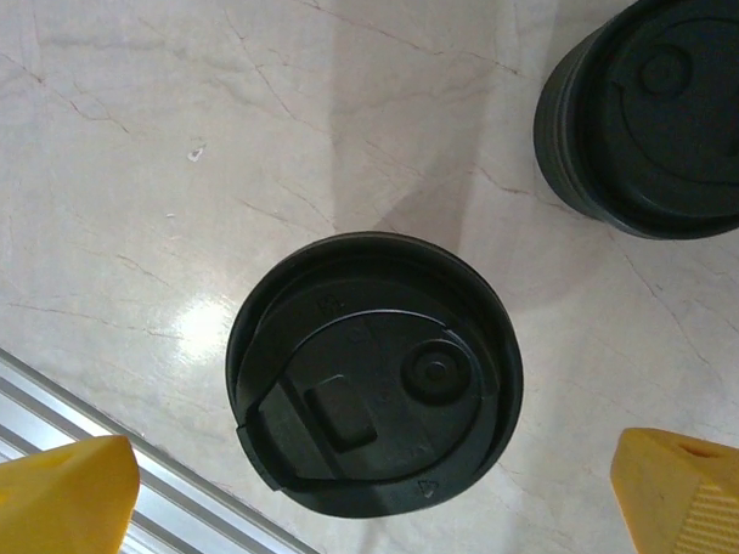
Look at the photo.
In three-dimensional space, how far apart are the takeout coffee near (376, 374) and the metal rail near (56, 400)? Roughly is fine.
250 mm.
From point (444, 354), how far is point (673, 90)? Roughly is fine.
119 mm.
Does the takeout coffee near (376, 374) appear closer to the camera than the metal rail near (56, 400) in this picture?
Yes.
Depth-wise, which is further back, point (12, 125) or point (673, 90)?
Point (12, 125).
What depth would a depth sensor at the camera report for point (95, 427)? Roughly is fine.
283 mm.
